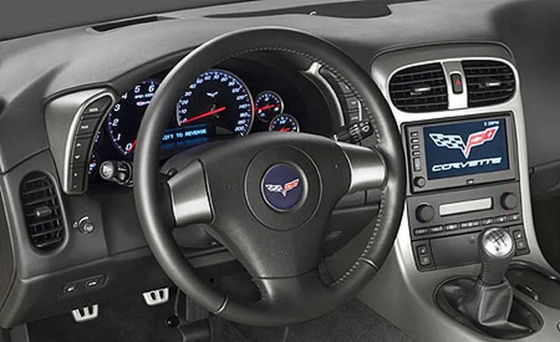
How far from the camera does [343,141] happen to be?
1.76m

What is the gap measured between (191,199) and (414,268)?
68 centimetres

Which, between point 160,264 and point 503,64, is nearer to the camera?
point 160,264

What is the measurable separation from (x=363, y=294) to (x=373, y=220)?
28 centimetres

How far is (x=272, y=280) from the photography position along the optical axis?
1.62 meters

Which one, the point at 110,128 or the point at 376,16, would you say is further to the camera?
the point at 376,16

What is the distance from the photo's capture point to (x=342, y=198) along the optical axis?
6.00ft

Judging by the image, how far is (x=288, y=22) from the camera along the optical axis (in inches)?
84.3

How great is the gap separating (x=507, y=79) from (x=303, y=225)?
70 cm

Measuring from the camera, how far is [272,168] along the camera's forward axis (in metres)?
1.63

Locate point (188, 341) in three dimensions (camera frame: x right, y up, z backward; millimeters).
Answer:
(-206, -384, -2342)

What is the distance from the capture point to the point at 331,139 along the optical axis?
176cm

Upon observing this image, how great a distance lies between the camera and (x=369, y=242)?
5.62 feet

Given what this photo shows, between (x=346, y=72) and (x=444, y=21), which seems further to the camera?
(x=444, y=21)

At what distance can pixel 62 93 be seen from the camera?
67.4 inches

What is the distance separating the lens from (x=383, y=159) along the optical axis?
5.68ft

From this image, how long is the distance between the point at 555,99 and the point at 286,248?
100cm

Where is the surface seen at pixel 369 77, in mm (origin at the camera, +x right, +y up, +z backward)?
(147, 154, -1707)

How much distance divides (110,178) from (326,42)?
0.41 m

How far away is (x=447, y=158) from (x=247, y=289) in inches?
21.5

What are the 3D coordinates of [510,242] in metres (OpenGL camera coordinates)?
(0.42, -0.13, -1.90)
